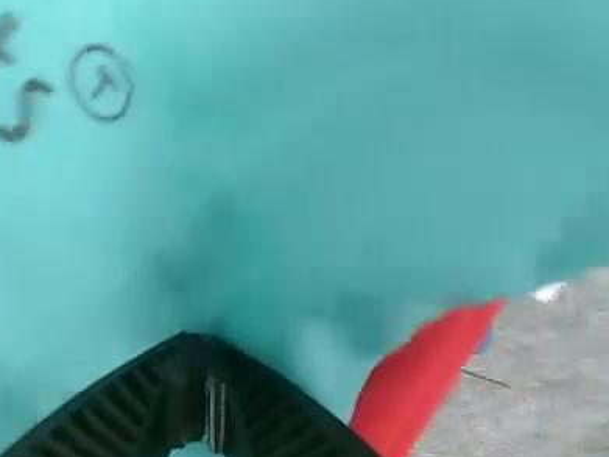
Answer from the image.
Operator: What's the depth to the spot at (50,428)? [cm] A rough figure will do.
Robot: The depth is 10 centimetres.
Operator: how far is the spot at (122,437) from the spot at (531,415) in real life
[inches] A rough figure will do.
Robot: Estimated: 6 inches.
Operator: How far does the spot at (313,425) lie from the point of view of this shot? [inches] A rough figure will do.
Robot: Around 4 inches.
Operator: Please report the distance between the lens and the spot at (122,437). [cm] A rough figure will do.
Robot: I'd estimate 10 centimetres.
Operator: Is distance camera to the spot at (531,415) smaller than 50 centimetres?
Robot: Yes.
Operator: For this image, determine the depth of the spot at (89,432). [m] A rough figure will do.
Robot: Estimated at 0.10 metres.
